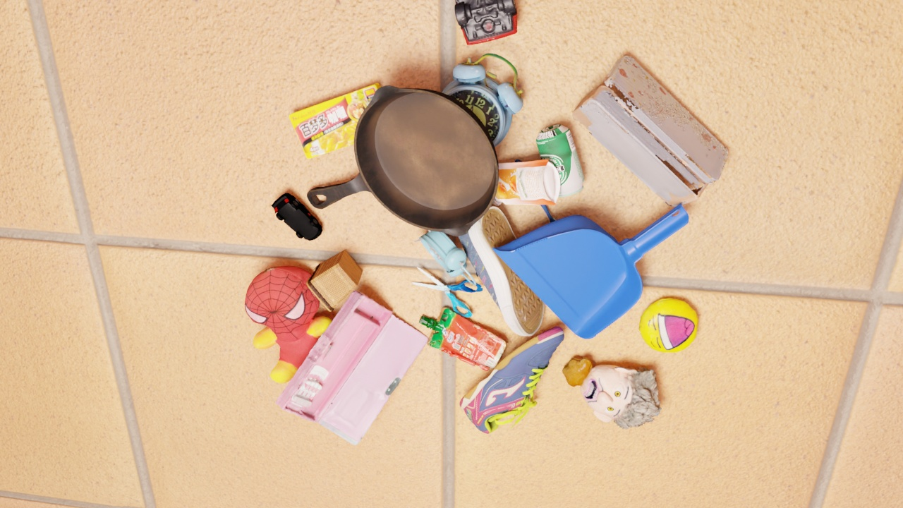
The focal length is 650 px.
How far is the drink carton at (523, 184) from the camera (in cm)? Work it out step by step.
Opposite edges: (497, 183), (560, 182)
Physical size parallel to the image plane ≈ 9.4 cm
Size in the image = √((560 - 497)² + (183 - 182)²) = 63 px
Distance from the camera = focal length · physical size / size in the image = 650 · 9.4 / 63 = 97.0 cm
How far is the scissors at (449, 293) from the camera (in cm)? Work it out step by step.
Opposite edges: (417, 266), (481, 290)
Physical size parallel to the image plane ≈ 11.4 cm
Size in the image = √((481 - 417)² + (290 - 266)²) = 68 px
Distance from the camera = focal length · physical size / size in the image = 650 · 11.4 / 68 = 109.0 cm
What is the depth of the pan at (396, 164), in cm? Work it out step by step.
Opposite edges: (310, 189), (475, 222)
Physical size parallel to the image plane ≈ 25.6 cm
Size in the image = √((475 - 310)² + (222 - 189)²) = 168 px
Distance from the camera = focal length · physical size / size in the image = 650 · 25.6 / 168 = 99.0 cm
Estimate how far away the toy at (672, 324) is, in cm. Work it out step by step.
Opposite edges: (639, 324), (697, 324)
Physical size parallel to the image plane ≈ 9.5 cm
Size in the image = 697 - 639 = 58 px
Distance from the camera = focal length · physical size / size in the image = 650 · 9.5 / 58 = 106.5 cm
